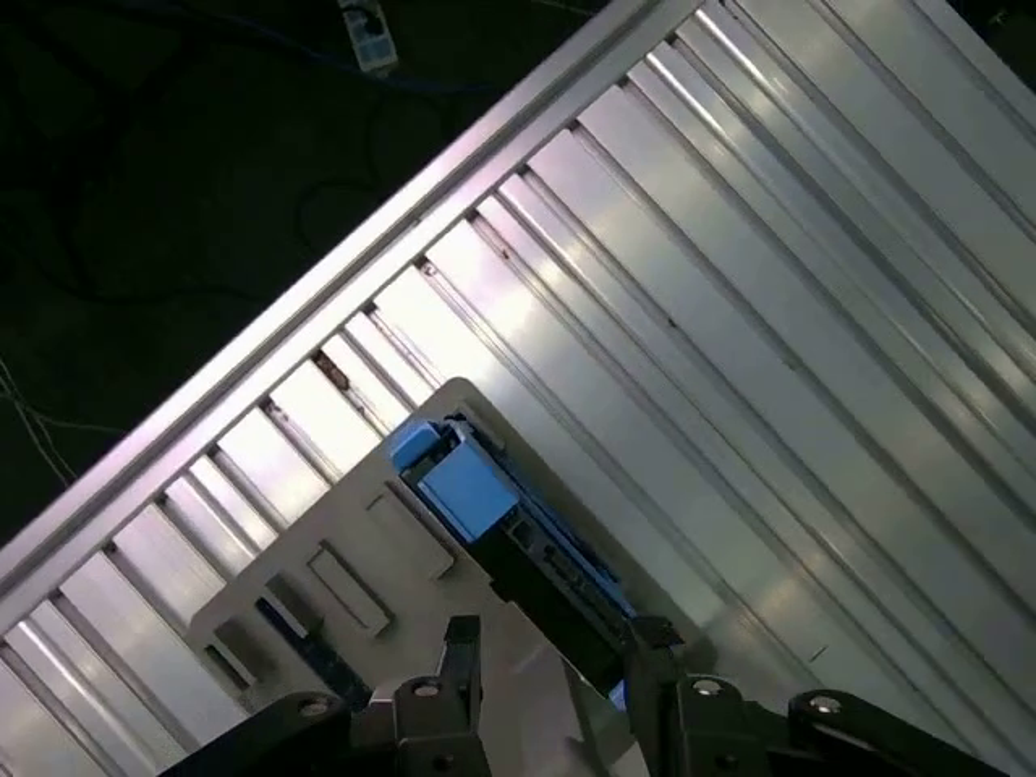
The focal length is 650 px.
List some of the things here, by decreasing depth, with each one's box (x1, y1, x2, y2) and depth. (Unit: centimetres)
gray metal plate: [185, 379, 696, 775], 35.1 cm
blue and black connector: [390, 414, 635, 706], 20.9 cm
black plastic part: [468, 521, 623, 696], 20.9 cm

